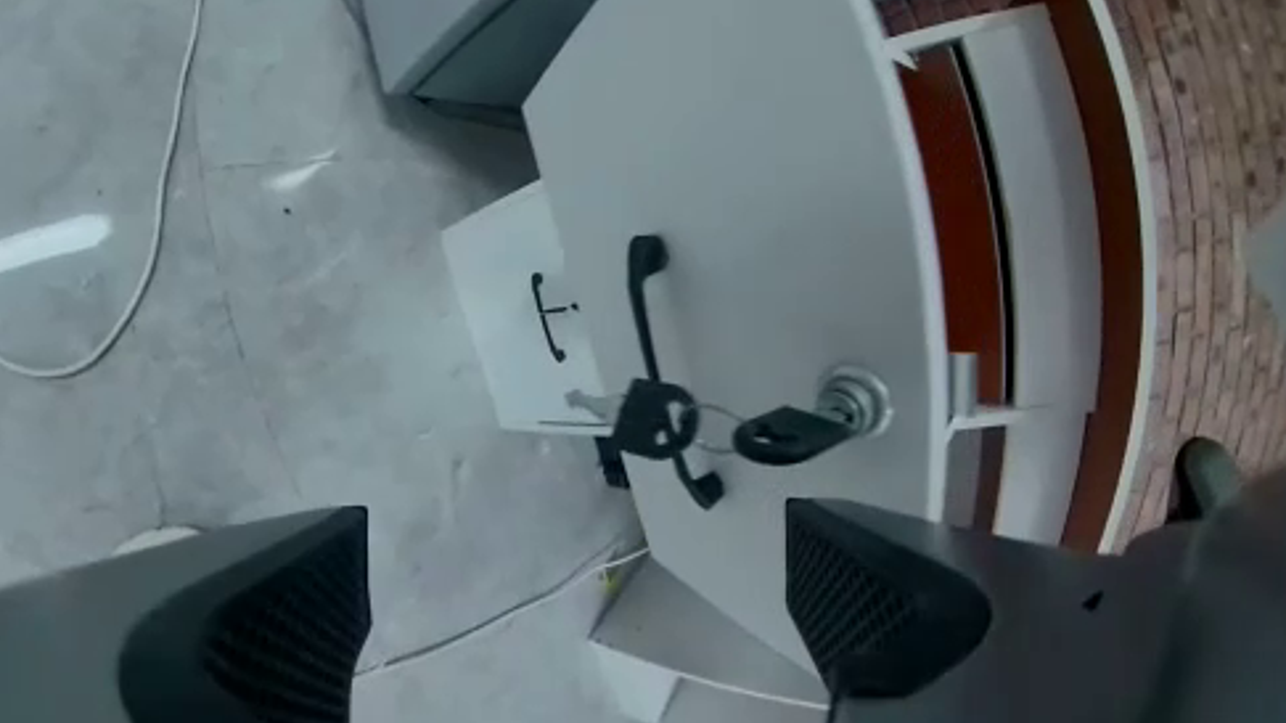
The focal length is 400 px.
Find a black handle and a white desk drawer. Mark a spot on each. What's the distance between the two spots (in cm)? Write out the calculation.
Black handle: at (543, 311), depth ≈ 54.2 cm
White desk drawer: at (504, 252), depth ≈ 56.8 cm
Difference across the image ≈ 10.5 cm
Depth difference = 56.8 − 54.2 = 2.6 cm
Total distance = √(difference across the image² + depth difference²) = √(10.5² + 2.6²) = 10.8 cm
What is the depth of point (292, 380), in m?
0.424
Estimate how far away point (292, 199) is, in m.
0.452
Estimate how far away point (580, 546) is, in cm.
75.4
